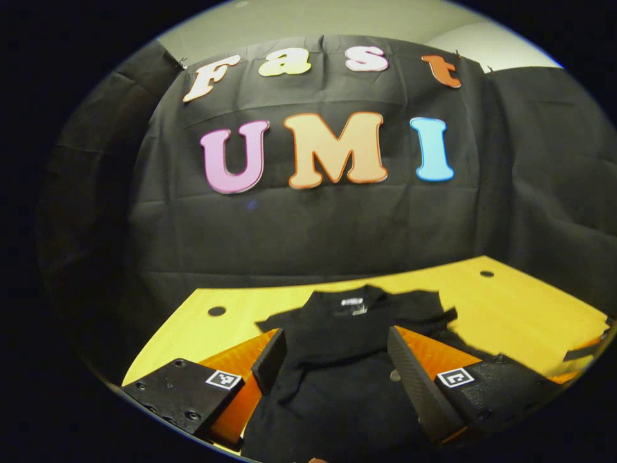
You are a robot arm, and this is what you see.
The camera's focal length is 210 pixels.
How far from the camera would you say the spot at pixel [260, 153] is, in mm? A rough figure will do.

649

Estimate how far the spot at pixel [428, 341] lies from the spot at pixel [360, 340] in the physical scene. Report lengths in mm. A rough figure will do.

207

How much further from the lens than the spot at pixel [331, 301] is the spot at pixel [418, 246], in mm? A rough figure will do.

192

